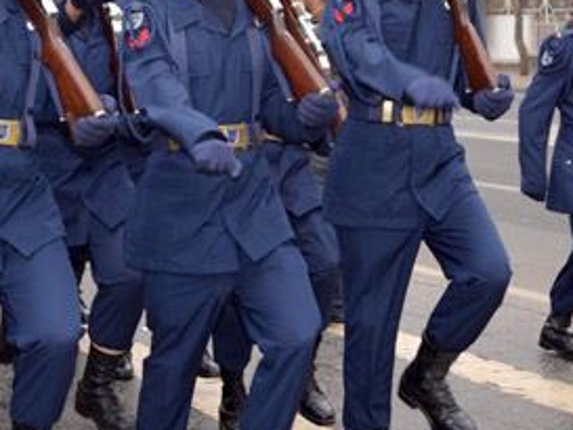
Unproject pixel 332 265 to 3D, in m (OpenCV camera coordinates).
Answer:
(0.20, 0.21, 7.36)

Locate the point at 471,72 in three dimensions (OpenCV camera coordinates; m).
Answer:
(0.65, -0.50, 6.04)

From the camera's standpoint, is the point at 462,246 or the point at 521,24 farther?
the point at 521,24

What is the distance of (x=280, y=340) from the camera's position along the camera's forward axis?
17.9 feet

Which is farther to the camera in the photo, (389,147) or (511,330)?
(511,330)

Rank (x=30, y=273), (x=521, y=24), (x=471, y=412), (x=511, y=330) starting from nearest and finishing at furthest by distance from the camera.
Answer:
1. (x=30, y=273)
2. (x=471, y=412)
3. (x=511, y=330)
4. (x=521, y=24)

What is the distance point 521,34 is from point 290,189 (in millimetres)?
35944

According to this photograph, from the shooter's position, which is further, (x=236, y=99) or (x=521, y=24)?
(x=521, y=24)

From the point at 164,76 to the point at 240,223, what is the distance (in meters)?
0.53

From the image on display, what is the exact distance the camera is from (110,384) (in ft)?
24.1

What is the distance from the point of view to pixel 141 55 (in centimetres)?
551

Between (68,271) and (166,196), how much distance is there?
0.40 metres

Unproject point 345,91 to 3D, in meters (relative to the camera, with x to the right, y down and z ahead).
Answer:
(0.21, -0.43, 6.05)

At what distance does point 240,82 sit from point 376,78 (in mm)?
454

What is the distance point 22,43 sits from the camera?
18.3 feet

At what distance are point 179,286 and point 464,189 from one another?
1.12m

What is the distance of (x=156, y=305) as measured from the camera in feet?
18.4

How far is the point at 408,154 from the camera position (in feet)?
19.4

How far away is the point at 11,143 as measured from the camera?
549 centimetres

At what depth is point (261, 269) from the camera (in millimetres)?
5558

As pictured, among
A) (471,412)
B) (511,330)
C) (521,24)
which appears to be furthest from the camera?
(521,24)

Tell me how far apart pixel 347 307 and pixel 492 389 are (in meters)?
1.91

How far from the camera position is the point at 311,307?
18.3 feet
